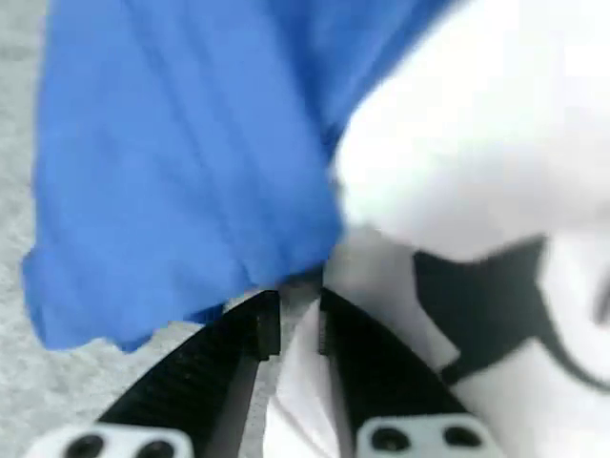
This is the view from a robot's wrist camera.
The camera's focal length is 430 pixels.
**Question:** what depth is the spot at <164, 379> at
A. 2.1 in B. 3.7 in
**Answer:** B

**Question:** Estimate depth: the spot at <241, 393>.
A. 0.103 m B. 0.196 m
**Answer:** A

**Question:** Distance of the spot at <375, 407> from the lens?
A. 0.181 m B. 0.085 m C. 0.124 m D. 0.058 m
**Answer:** B

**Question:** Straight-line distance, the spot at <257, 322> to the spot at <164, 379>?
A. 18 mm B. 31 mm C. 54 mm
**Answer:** B

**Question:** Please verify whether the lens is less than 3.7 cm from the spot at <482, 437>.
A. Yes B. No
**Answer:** B

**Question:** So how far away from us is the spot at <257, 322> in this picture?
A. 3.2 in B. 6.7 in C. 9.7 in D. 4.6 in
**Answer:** D

